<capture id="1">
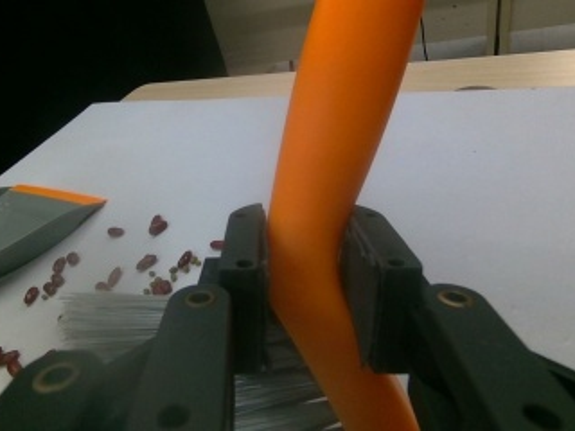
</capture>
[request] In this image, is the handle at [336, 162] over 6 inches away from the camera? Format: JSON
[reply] {"result": false}
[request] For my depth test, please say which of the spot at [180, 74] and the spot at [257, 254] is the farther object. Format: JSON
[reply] {"result": "spot at [180, 74]"}
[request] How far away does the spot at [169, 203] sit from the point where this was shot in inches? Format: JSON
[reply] {"result_in": 13.3}
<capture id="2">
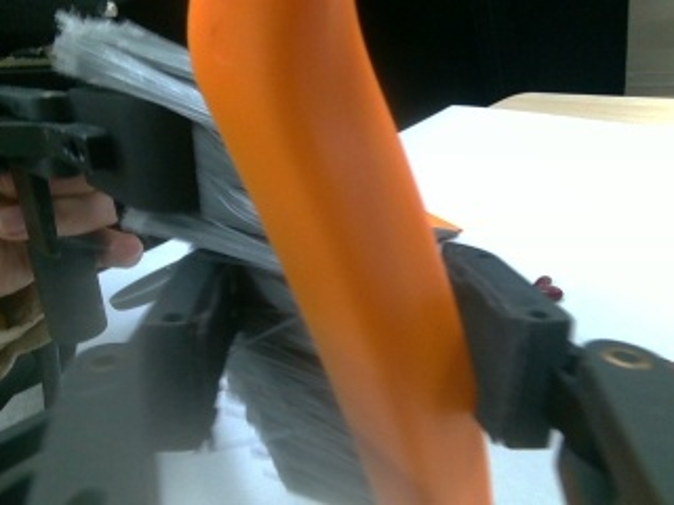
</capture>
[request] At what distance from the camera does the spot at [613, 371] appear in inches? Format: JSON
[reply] {"result_in": 2.5}
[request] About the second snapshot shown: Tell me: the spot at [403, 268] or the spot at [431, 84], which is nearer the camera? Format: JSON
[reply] {"result": "spot at [403, 268]"}
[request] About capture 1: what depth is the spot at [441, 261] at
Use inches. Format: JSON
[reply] {"result_in": 8.7}
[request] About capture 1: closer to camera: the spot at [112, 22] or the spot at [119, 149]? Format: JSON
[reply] {"result": "spot at [119, 149]"}
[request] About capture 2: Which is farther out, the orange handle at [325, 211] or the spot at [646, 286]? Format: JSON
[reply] {"result": "spot at [646, 286]"}
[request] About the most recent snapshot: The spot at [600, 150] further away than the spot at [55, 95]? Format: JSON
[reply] {"result": true}
